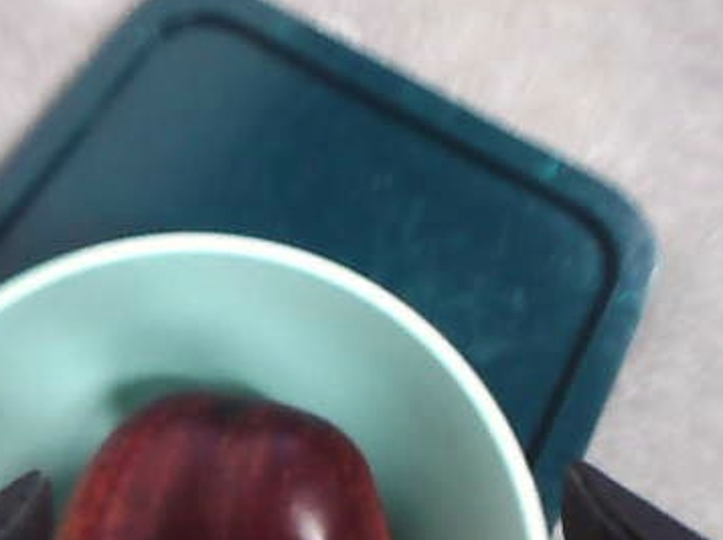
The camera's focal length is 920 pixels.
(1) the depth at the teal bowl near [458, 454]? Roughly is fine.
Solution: 19 centimetres.
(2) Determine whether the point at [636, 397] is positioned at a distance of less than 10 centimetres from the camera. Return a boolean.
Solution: False
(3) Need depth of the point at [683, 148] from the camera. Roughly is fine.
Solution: 28 centimetres.
